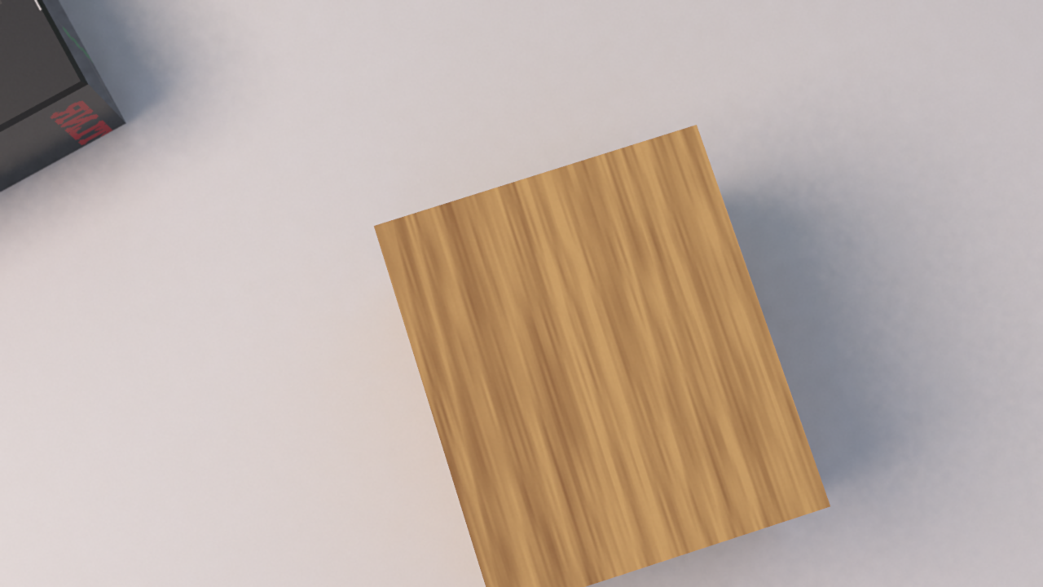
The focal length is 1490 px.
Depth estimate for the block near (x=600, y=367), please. around 21.8 cm
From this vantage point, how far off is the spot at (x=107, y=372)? around 26.4 cm
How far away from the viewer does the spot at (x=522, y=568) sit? around 21.4 cm
